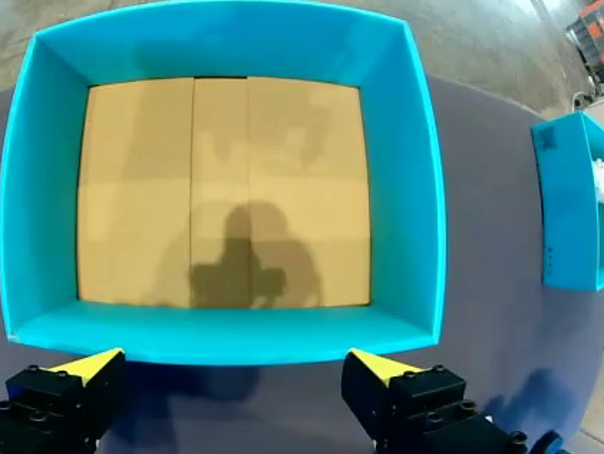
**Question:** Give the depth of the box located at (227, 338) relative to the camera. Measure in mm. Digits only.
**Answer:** 230

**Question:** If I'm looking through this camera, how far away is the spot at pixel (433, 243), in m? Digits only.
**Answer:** 0.241

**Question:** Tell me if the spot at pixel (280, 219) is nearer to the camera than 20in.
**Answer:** Yes

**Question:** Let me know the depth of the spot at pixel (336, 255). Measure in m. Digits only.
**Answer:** 0.354

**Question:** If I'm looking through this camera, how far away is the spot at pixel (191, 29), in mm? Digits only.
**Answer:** 237

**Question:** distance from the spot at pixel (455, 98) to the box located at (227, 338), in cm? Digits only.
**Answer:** 47.2

